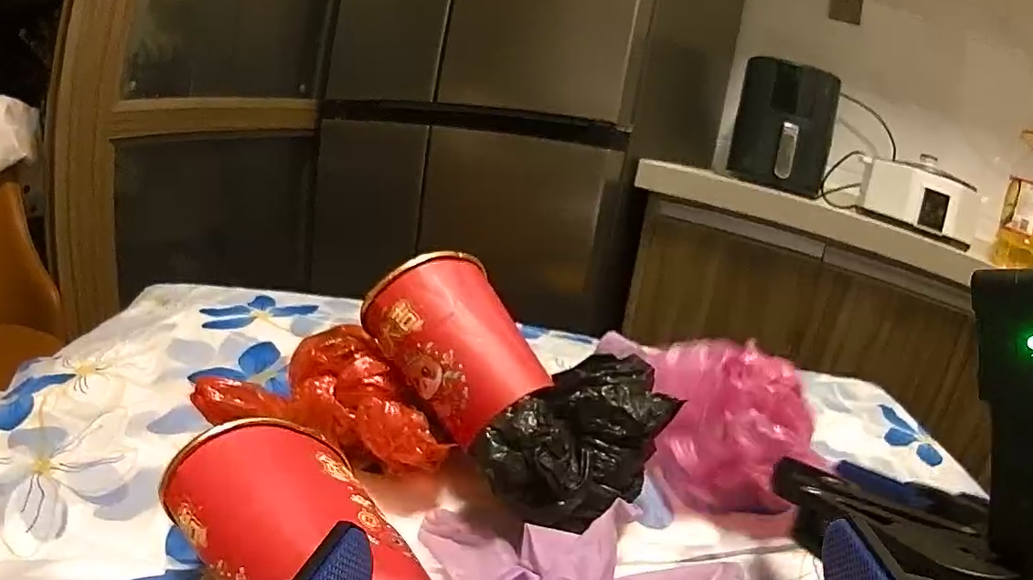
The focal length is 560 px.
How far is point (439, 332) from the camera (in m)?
0.24
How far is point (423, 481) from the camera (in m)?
0.25
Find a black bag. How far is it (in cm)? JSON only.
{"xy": [578, 439], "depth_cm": 22.9}
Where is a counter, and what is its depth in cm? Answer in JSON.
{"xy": [830, 217], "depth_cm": 80.3}
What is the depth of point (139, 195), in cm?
74.5
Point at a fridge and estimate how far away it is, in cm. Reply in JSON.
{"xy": [477, 19], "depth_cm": 80.4}
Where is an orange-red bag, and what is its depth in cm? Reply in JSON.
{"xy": [349, 403], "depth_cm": 23.1}
